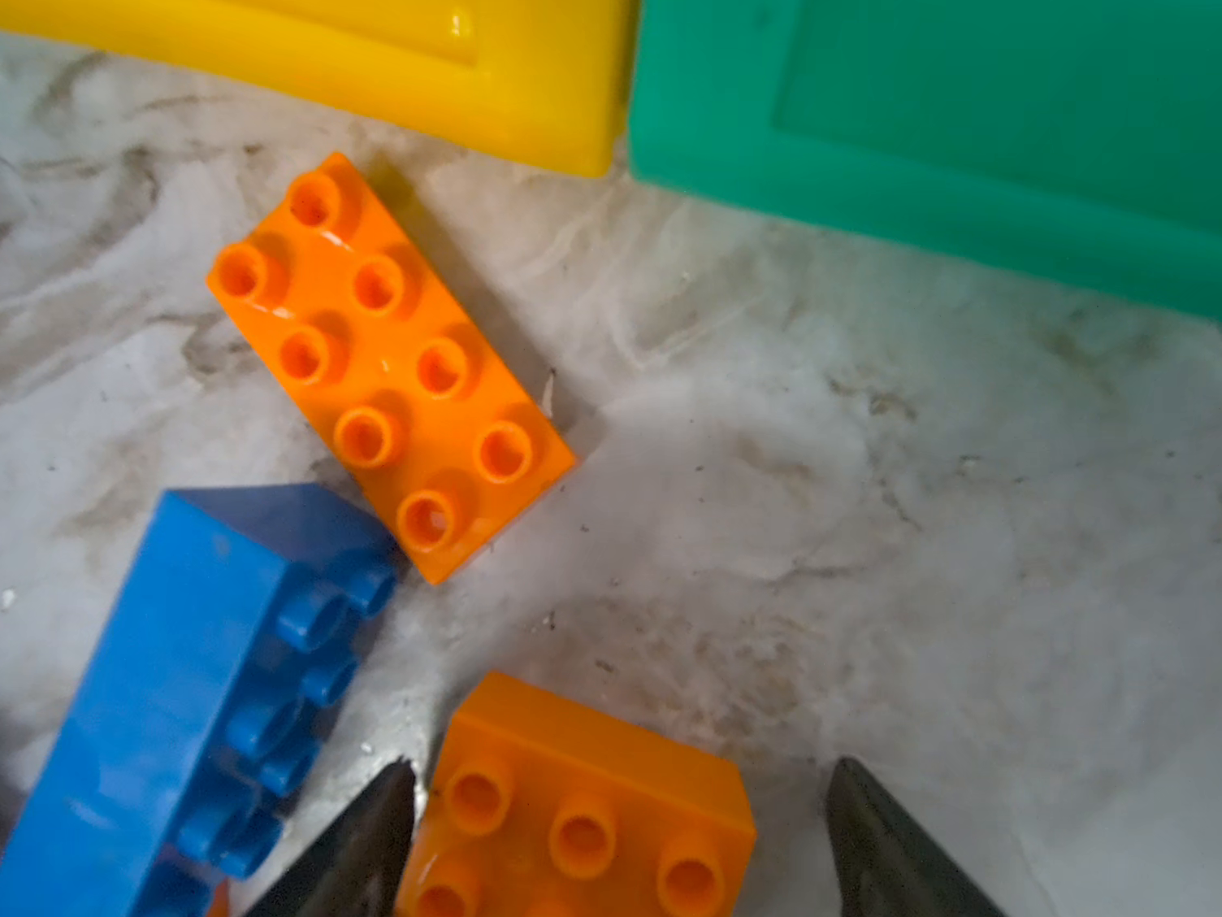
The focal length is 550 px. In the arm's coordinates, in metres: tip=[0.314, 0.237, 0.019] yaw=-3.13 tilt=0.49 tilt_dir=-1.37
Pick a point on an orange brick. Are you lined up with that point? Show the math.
Orange brick: pixel (579, 841)
Going straight down, the gripper lands at: (625, 792)
Error right in the image: about -0.005 m
Error up in the image: about 0.002 m
Image right, in the arm's axes = (cos(yaw), sin(yaw)) = (cos(-3.13), sin(-3.13)) = (-1.000, -0.012)
Image up, in the arm's axes = (-sin(yaw), cos(yaw)) = (0.012, -1.000)
Move = error right * image right + error up * image up = -0.005 * (-1.000, -0.012) + 0.002 * (0.012, -1.000) = (0.005, -0.002) m
Goal = tip + move = (0.314, 0.237) + (0.005, -0.002) = (0.319, 0.235) m
Distance to move = sqrt(0.005^2 + (-0.002)^2) = 0.005 m
Lined up (within 0.02 m)? 0.005 < 0.02, so yes
